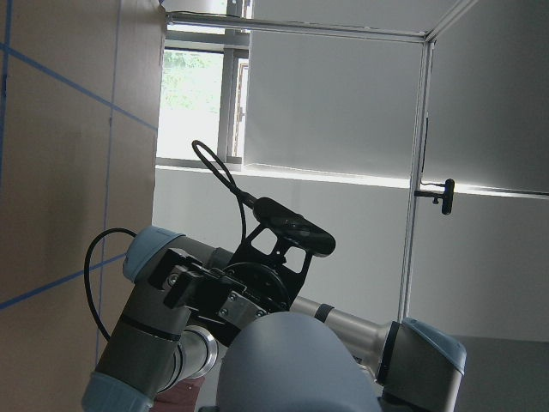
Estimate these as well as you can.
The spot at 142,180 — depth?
1273 mm.
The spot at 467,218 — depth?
2532 mm.
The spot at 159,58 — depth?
1332 mm.
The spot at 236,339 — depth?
192 mm.
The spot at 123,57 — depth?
1027 mm.
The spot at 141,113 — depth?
1210 mm.
